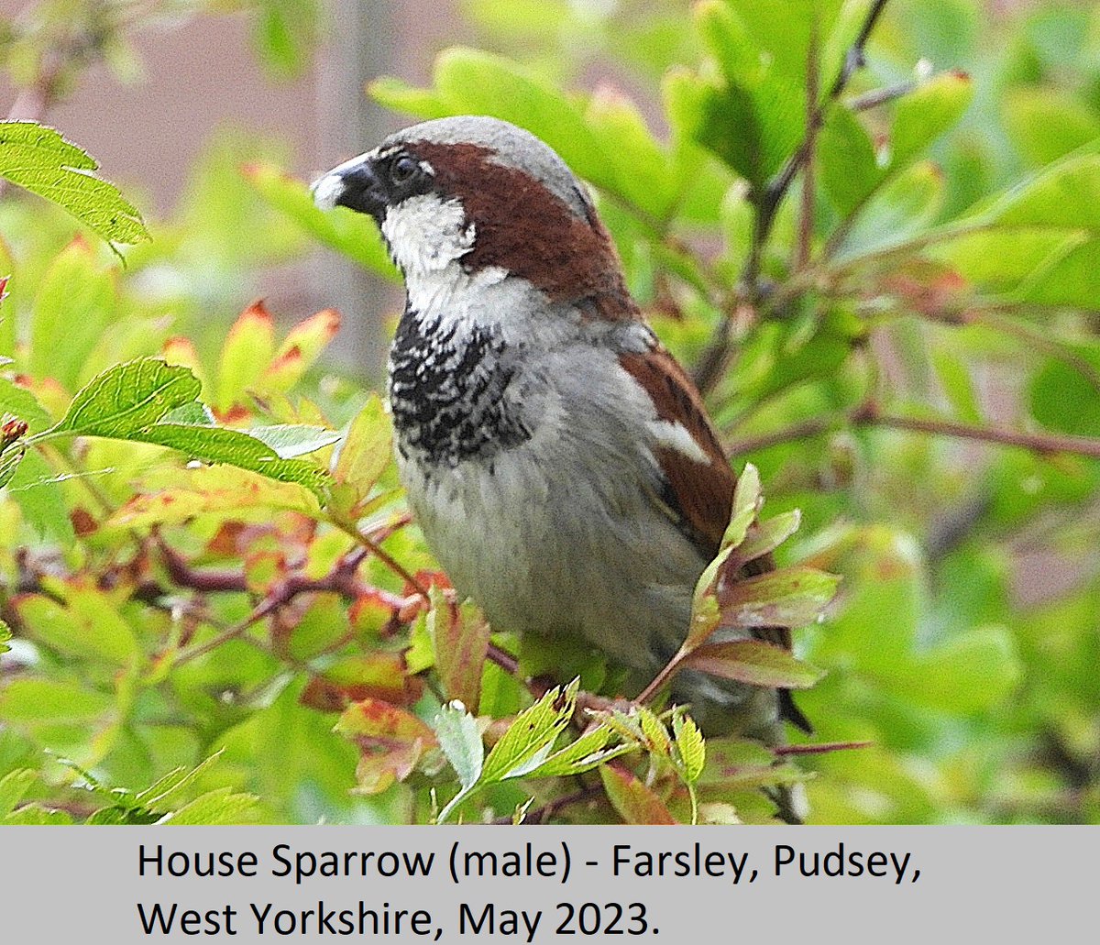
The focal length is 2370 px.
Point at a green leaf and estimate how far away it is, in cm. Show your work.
Location: (232, 452)
Edges: (122, 437), (326, 478)
Span in pixels = √((326 - 122)² + (478 - 437)²) = 208 px
Physical span ≈ 2.7 cm
Distance = focal length · physical span / span in pixels = 2370 · 2.7 / 208 = 30.8 cm
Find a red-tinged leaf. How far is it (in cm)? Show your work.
Location: (753, 664)
Edges: (689, 654), (823, 675)
Span in pixels = √((823 - 689)² + (675 - 654)²) = 136 px
Physical span ≈ 2.0 cm
Distance = focal length · physical span / span in pixels = 2370 · 2.0 / 136 = 34.9 cm
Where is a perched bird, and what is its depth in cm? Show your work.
Location: (545, 406)
Edges: (413, 129), (709, 731)
Span in pixels = √((709 - 413)² + (731 - 129)²) = 671 px
Physical span ≈ 11.8 cm
Distance = focal length · physical span / span in pixels = 2370 · 11.8 / 671 = 41.7 cm
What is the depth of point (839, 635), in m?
0.502
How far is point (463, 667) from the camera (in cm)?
34.8
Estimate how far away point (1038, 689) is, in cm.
58.5
